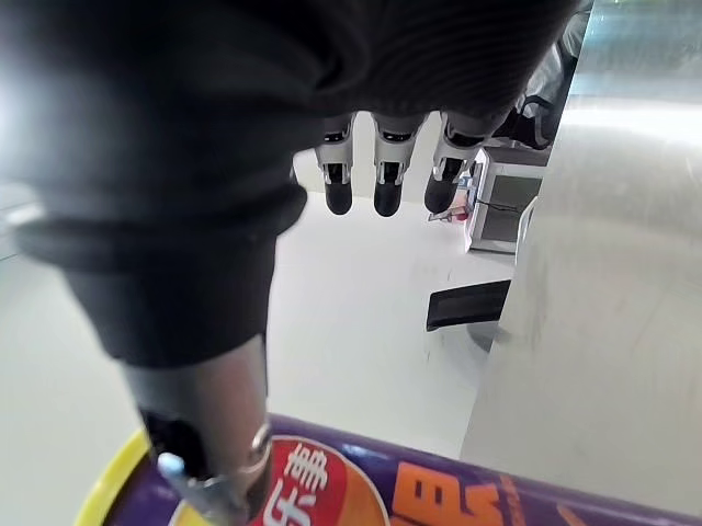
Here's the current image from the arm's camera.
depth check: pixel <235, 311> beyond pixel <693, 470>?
No.
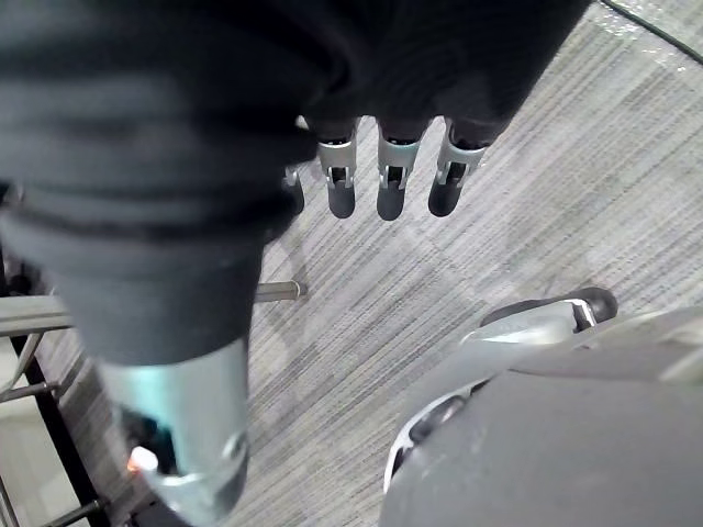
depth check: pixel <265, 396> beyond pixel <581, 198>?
Yes.
